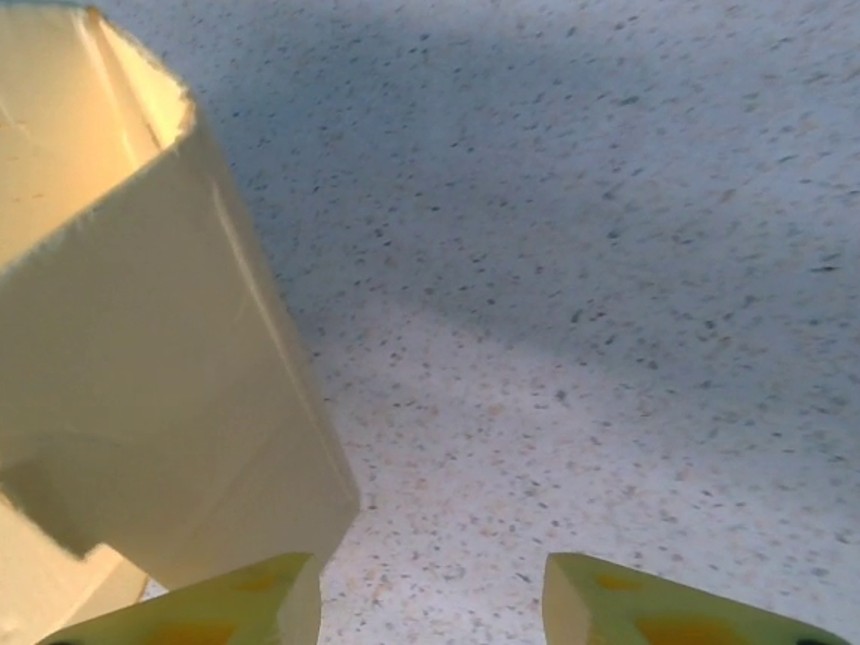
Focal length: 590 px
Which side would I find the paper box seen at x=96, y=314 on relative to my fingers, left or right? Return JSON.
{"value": "left"}
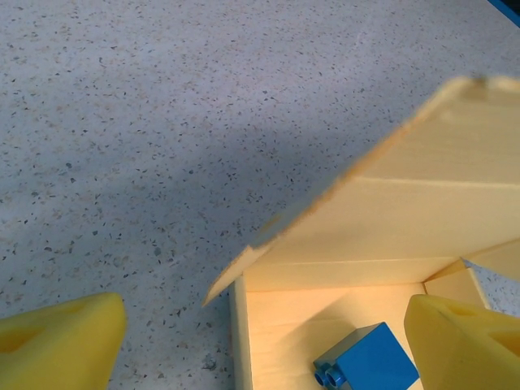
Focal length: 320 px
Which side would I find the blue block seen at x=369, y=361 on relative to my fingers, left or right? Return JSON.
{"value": "right"}
